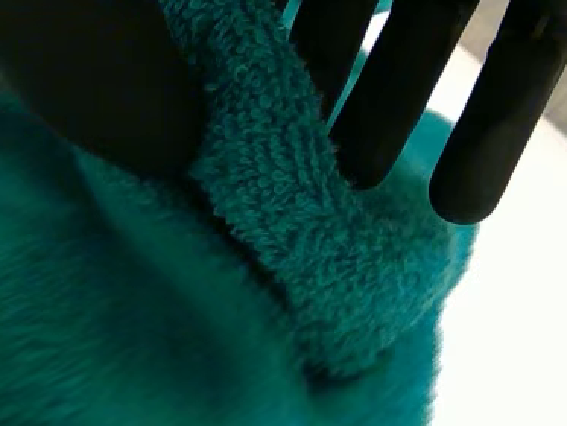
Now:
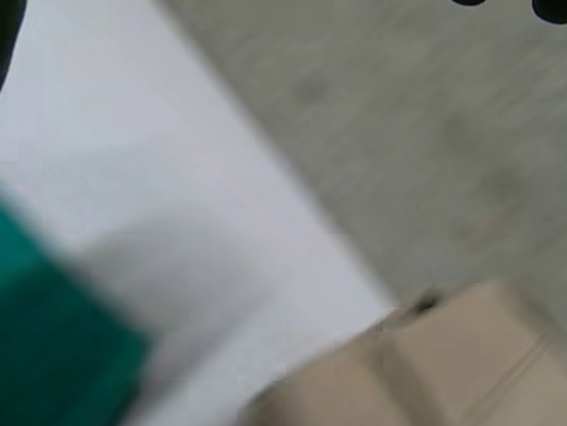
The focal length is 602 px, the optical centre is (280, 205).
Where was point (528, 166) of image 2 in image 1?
out of view
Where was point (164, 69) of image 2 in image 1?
out of view
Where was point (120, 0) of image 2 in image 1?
[550, 138]
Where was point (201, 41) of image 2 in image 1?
out of view
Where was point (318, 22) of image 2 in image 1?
out of view
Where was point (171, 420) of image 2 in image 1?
out of view
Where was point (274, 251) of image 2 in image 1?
out of view
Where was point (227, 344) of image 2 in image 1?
out of view
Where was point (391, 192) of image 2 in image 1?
out of view
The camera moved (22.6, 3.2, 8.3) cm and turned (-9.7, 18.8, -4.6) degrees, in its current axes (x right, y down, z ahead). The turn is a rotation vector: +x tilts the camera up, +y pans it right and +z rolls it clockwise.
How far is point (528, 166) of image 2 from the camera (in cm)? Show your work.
Match in image 1: out of view, so can't triangulate
Depth ≈ 54.2 cm
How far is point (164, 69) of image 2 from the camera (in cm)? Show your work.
Match in image 1: out of view, so can't triangulate
Depth ≈ 54.4 cm
